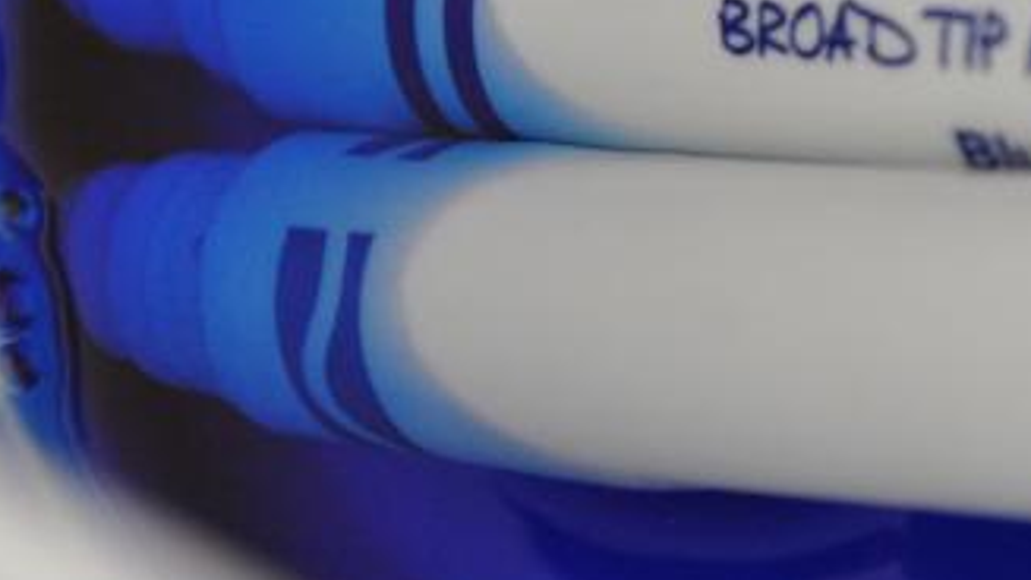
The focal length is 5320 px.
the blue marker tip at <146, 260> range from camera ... 29.2cm
